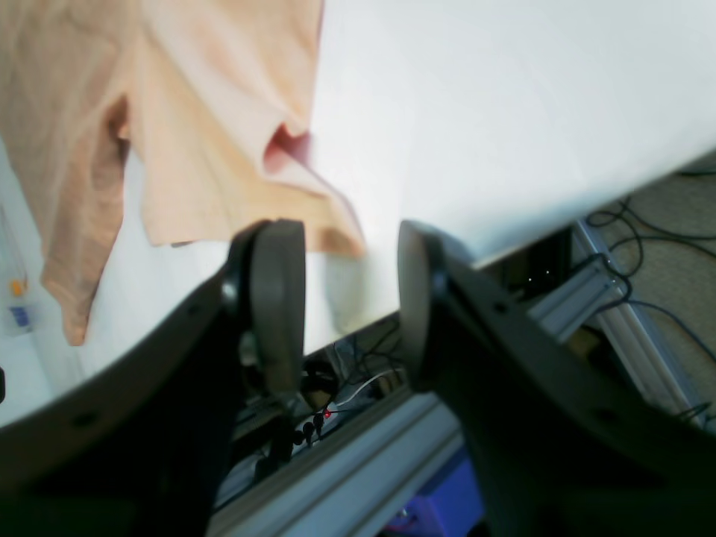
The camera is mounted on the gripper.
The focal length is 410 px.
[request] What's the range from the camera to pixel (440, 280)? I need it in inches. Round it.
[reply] 3 in
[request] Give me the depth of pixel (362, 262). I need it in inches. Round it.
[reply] 6 in
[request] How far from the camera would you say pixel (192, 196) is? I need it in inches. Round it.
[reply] 8 in
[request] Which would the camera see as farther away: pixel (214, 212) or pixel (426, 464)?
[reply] pixel (426, 464)
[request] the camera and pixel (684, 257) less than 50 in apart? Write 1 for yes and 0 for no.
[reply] 1
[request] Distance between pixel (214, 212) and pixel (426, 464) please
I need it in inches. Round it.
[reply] 10 in
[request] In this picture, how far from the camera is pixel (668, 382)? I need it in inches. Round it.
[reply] 28 in
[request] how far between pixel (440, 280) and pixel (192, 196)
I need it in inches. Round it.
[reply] 7 in
